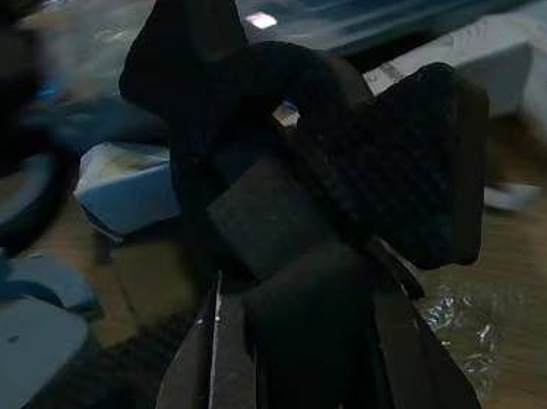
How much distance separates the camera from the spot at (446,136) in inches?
About 3.4 inches.
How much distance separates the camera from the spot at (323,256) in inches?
About 3.6 inches.
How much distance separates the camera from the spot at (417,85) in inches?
About 3.6 inches.
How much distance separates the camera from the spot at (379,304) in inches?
About 3.2 inches.
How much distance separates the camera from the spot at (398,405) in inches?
About 2.8 inches.
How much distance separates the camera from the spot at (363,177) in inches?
About 3.7 inches.
